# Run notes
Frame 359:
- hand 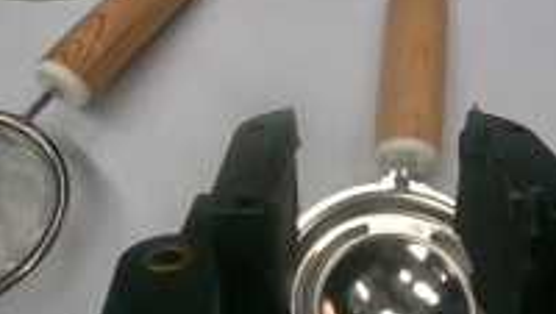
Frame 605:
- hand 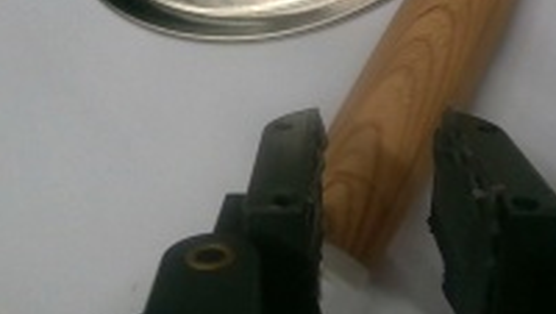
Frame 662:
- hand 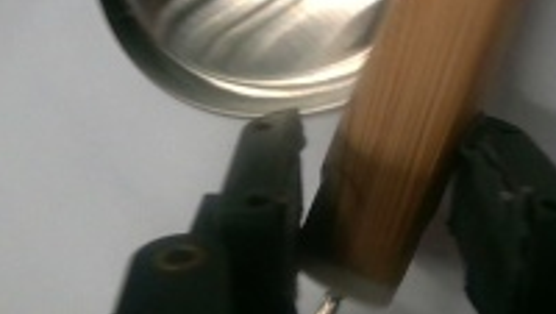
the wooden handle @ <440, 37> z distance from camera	8.4 cm
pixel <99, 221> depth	16.9 cm
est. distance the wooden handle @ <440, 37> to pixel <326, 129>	4.2 cm
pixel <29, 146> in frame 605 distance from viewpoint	17.5 cm
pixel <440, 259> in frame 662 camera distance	11.5 cm
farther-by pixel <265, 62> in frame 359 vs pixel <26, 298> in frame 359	4.3 cm
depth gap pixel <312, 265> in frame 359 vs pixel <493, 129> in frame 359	8.2 cm
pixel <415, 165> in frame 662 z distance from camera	8.8 cm
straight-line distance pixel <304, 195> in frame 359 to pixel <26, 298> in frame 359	9.2 cm
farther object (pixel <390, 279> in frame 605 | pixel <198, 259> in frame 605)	Pixel <390, 279> in frame 605
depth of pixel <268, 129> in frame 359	10.4 cm
